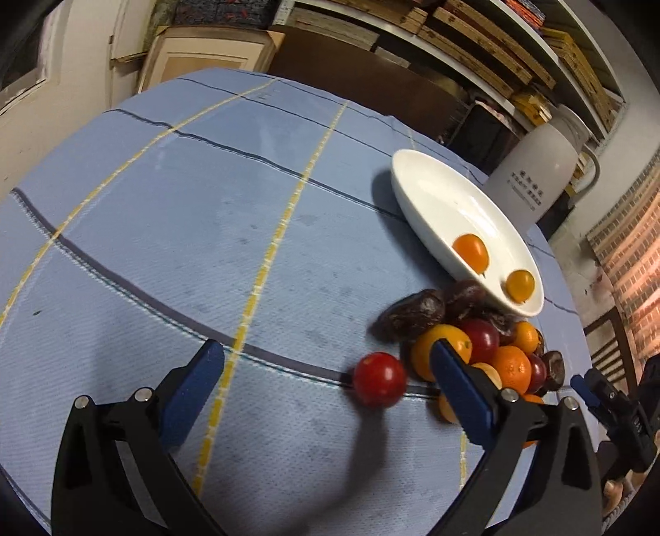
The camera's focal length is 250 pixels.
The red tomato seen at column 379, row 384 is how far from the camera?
11.3 centimetres.
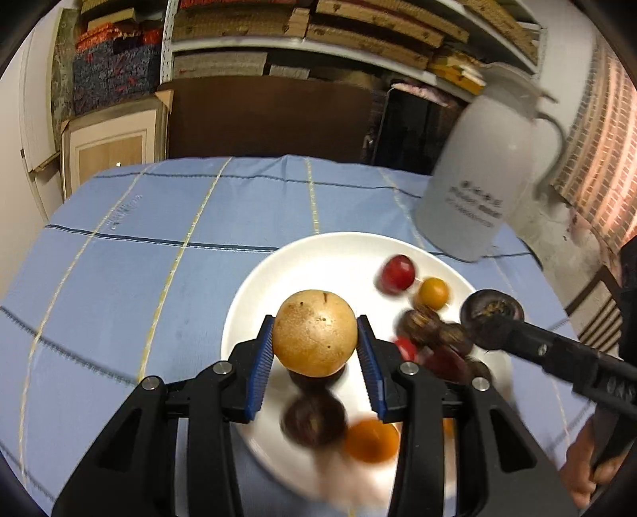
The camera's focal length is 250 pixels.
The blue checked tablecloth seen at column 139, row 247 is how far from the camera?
23.8 centimetres.
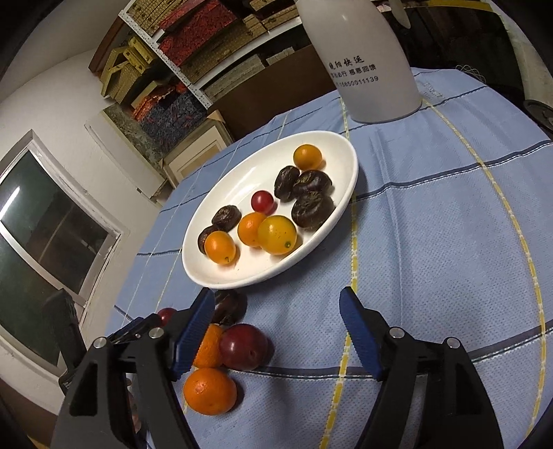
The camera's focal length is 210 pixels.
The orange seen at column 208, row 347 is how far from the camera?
15.6 centimetres.
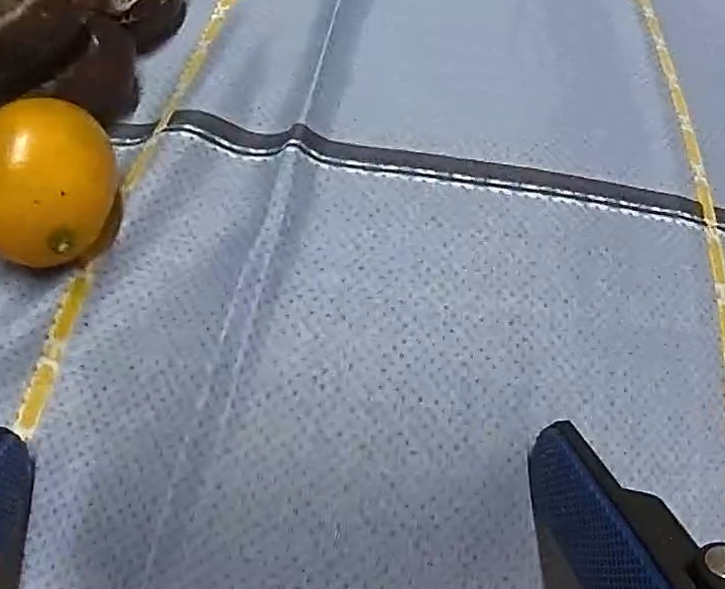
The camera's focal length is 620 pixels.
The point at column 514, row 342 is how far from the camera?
13.3 centimetres.
